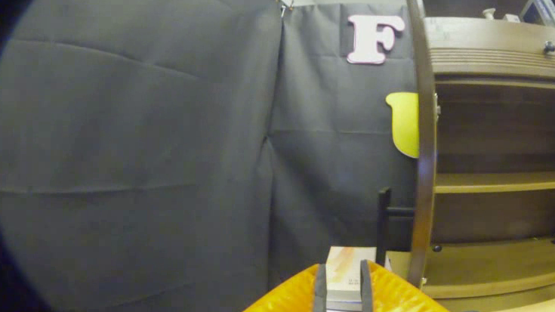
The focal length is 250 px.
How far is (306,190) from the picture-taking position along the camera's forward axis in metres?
0.582

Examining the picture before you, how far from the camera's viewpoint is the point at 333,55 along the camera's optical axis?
0.519 meters

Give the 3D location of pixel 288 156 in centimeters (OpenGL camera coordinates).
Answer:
(2.5, -0.2, -59.5)

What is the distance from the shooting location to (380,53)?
468 mm

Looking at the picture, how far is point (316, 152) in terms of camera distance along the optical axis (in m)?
0.558

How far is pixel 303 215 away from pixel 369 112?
0.331m

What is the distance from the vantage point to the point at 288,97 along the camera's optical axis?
58.1 cm

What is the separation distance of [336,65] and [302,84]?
3.83 inches

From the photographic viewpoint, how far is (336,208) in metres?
0.549

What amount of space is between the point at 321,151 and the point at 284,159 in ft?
0.330

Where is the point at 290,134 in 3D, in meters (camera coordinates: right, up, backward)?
(0.030, 0.058, -0.585)

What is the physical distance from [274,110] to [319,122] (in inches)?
4.93

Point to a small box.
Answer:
(346, 276)

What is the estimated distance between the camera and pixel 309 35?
21.46 inches

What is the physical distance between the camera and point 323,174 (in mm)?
554
